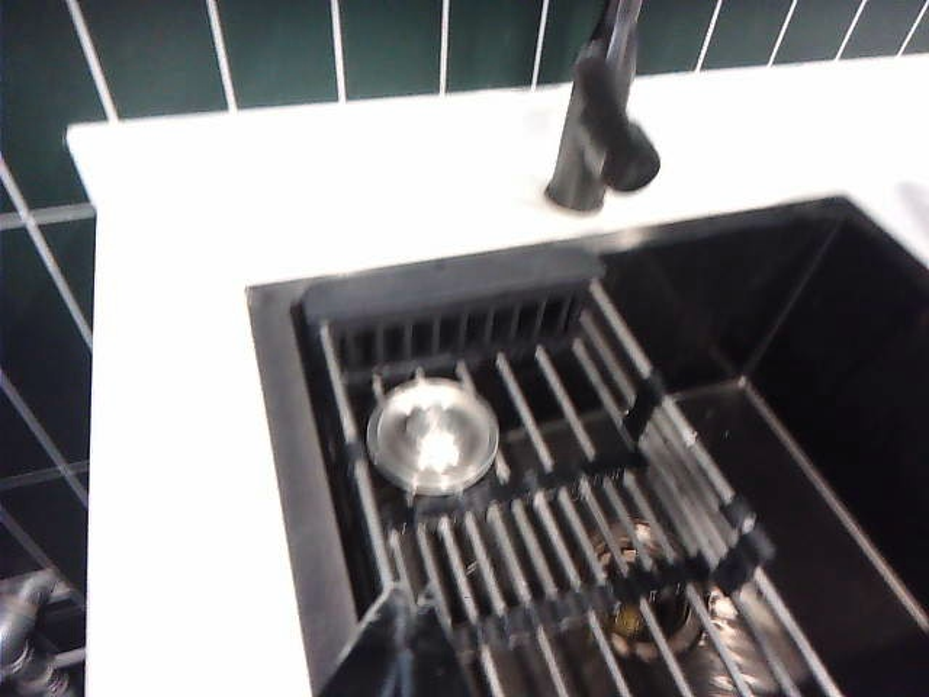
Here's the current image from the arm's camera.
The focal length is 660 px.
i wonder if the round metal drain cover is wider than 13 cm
no
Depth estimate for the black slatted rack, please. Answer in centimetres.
approx. 43.1 cm
